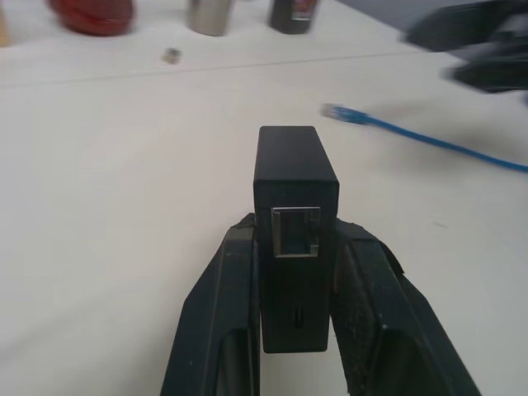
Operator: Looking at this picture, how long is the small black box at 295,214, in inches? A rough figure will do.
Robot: It's 3 in long.
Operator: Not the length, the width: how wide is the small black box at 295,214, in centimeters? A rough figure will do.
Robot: I'd put it at 2 cm.
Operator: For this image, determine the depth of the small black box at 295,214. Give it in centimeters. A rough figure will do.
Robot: Estimated at 8 cm.
